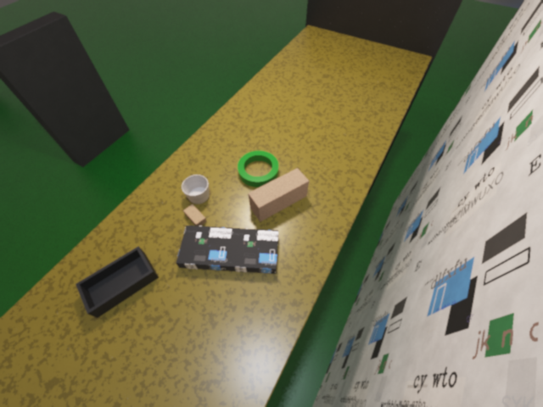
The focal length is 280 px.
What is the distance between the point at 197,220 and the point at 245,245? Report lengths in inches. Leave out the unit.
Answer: 5
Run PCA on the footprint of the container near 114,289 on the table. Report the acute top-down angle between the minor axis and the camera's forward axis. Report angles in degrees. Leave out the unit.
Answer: 38
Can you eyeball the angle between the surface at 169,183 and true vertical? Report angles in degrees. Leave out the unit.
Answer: 90
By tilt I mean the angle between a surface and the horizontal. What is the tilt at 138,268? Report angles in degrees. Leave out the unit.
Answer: 0
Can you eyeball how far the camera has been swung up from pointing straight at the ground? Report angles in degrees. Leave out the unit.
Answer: 34
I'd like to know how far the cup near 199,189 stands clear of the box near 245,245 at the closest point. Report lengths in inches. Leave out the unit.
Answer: 3
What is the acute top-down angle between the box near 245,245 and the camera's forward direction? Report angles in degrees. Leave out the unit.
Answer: 86
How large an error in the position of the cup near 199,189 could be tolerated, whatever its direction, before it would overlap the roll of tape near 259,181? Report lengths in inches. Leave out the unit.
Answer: 3
